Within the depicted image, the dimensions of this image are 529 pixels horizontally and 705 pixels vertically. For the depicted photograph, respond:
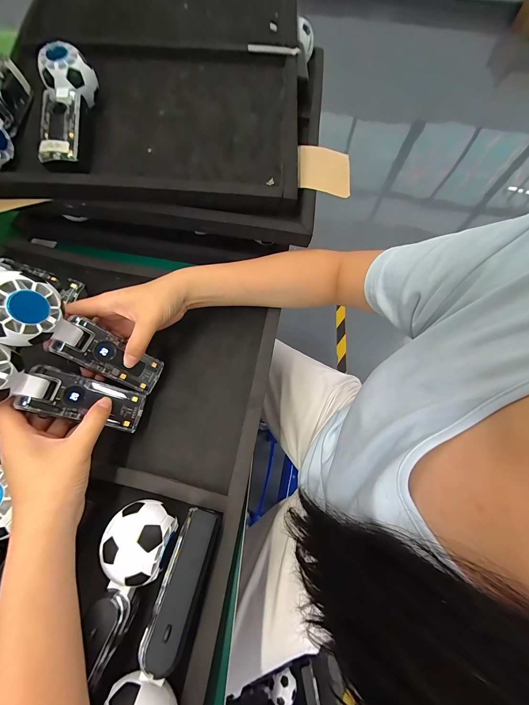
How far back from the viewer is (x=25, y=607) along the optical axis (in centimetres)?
18.2

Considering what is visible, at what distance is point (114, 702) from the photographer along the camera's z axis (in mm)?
194

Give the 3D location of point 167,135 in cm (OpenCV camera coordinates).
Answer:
(-14.0, -31.2, 39.6)

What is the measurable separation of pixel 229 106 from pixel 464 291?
0.43 m

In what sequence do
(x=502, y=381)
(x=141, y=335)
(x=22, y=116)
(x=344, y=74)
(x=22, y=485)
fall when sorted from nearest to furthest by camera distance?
(x=502, y=381), (x=22, y=485), (x=141, y=335), (x=22, y=116), (x=344, y=74)

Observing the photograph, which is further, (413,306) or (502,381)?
(413,306)

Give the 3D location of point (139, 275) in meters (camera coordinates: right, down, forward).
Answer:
(-0.184, -0.114, 0.406)

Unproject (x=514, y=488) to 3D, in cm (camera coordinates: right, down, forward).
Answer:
(13.3, 7.2, 14.6)

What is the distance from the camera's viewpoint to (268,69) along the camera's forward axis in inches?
16.89

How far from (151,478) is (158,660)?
0.14 m

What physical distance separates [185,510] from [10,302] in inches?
9.69

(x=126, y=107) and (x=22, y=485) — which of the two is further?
(x=126, y=107)

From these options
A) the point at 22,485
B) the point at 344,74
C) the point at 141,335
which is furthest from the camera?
the point at 344,74

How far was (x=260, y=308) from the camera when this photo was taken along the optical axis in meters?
0.39

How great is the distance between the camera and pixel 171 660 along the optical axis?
0.21 metres

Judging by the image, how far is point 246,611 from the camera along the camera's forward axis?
1.457 ft

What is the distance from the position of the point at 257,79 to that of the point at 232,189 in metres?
0.23

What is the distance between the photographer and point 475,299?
20.3cm

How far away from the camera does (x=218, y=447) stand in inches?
12.74

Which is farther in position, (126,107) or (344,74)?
(344,74)

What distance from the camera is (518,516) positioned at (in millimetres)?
140

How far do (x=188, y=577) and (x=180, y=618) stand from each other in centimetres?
2.6

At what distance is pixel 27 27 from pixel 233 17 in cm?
32.4
